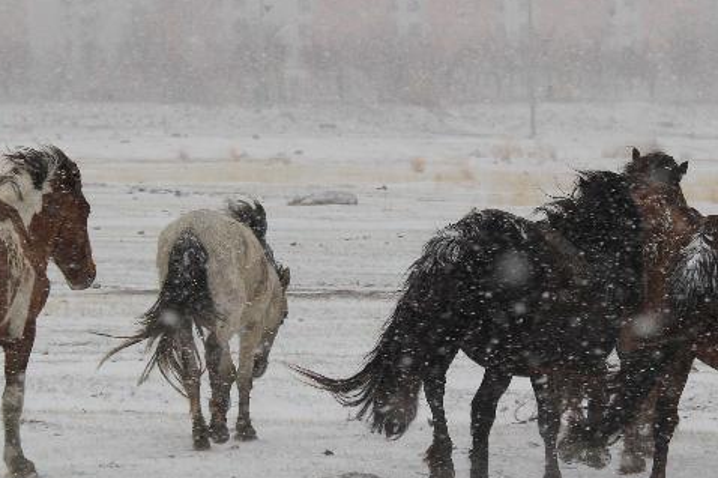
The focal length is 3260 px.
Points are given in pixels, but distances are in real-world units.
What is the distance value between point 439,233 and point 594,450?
134cm

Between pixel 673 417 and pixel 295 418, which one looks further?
pixel 295 418

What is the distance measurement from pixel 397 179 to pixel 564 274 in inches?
2256

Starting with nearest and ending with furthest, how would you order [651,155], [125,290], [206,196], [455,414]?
[651,155] < [455,414] < [125,290] < [206,196]

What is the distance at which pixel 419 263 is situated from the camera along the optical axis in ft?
54.7

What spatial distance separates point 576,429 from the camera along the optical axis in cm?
1668

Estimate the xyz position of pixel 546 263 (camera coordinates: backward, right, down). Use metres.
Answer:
(-16.56, 0.95, 0.13)

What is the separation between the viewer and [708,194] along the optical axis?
201ft

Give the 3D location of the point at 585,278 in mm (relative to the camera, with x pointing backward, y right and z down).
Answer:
(-16695, 1158, 204)

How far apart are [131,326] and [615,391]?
579 inches

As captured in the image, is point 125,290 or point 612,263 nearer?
point 612,263

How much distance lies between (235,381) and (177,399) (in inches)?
94.5

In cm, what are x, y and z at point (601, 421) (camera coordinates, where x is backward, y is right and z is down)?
(-1571, 117, 88)

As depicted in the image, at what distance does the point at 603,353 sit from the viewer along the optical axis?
16.7 metres

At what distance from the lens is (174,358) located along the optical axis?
20.0 metres

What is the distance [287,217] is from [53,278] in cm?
1551

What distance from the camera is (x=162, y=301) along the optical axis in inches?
782

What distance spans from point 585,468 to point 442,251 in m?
2.78

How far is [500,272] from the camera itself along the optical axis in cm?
1641

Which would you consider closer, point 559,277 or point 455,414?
point 559,277

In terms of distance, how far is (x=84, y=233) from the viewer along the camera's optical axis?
63.8 ft

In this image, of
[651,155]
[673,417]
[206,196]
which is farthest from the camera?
[206,196]

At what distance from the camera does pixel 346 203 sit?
57259 mm
